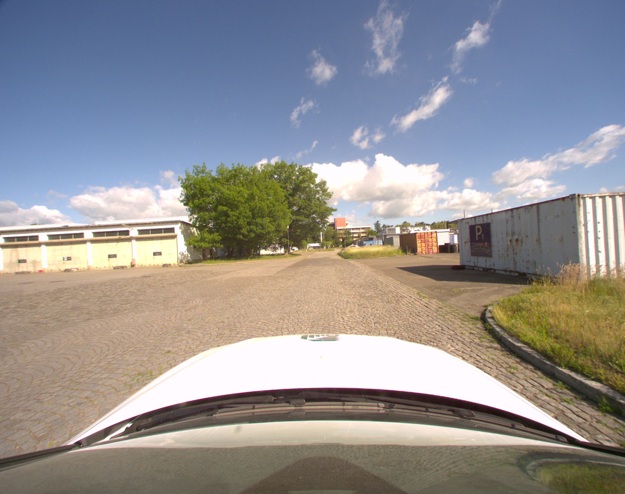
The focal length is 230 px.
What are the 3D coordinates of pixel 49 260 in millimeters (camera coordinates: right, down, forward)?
(-34903, 1961, 30512)

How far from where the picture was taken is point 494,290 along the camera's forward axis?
6875mm

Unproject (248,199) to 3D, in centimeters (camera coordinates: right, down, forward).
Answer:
(-855, -565, 2924)

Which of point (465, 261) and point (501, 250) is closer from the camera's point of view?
point (501, 250)

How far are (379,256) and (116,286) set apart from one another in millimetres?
22780

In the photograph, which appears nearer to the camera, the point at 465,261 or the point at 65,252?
the point at 465,261

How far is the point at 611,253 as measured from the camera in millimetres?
6602

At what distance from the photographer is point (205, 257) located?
117 feet

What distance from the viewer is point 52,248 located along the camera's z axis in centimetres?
3052

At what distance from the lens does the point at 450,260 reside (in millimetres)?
17295

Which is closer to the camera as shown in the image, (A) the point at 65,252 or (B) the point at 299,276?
(B) the point at 299,276

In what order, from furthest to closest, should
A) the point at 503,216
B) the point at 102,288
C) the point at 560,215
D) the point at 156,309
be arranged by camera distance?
the point at 102,288
the point at 503,216
the point at 560,215
the point at 156,309

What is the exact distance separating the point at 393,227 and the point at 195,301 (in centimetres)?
5797

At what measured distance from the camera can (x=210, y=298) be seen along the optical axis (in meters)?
7.89

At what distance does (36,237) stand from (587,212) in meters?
50.6

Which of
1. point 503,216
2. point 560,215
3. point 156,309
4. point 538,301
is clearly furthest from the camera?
point 503,216

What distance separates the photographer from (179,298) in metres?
8.14

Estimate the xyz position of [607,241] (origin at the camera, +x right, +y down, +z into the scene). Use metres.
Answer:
(8.21, -0.13, 6.60)

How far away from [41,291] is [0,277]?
25.3 m

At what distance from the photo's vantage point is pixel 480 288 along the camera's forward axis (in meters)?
7.16

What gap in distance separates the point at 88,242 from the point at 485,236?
42.0m

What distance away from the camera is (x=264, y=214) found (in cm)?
2966

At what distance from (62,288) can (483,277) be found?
20.6 m
